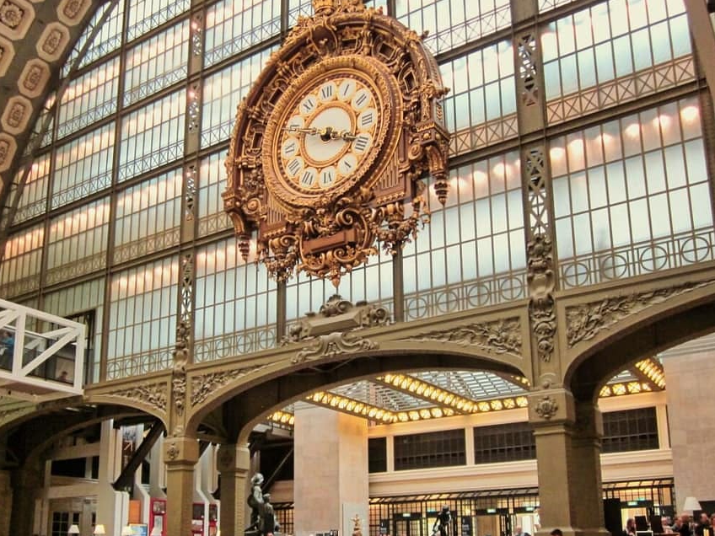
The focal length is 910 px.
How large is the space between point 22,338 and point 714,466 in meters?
24.4

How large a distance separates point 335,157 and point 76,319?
45.0 ft

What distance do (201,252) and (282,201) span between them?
4563mm

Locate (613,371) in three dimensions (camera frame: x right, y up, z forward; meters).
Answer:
(6.25, -2.53, 22.51)

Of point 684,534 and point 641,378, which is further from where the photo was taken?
point 641,378

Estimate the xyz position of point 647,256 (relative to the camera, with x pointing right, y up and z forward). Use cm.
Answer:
(649, 26, 2067)

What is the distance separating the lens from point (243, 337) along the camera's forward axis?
2795cm

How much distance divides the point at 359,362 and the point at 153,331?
8.28m

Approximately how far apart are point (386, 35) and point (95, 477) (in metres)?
32.7

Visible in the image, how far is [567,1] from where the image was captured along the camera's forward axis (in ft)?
78.0

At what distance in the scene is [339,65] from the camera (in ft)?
89.2

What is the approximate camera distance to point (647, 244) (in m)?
20.7

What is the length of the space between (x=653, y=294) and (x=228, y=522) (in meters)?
16.3

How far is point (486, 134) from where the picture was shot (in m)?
24.3

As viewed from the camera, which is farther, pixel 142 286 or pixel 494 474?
pixel 494 474

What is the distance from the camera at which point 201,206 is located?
3069cm

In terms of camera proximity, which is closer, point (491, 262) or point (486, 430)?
point (491, 262)

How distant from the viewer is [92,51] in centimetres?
3789

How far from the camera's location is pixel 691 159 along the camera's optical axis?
2072 centimetres

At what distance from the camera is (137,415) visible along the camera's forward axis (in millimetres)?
34969

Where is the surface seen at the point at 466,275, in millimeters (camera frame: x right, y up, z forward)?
(2821, -185, 23694)

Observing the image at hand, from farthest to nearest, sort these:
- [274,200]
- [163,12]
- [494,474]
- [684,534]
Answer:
[494,474] → [163,12] → [274,200] → [684,534]

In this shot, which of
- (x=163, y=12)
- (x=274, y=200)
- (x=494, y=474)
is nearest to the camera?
(x=274, y=200)
